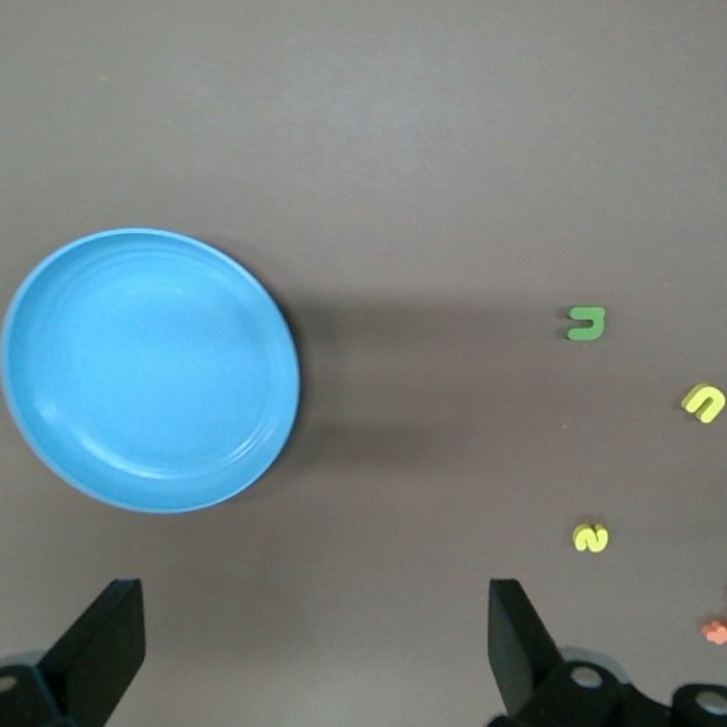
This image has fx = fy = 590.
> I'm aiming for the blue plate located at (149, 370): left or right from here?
left
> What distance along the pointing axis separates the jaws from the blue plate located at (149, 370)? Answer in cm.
24.7 cm
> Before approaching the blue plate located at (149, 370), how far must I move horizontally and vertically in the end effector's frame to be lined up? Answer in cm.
13.3 cm to the left / 4.1 cm up
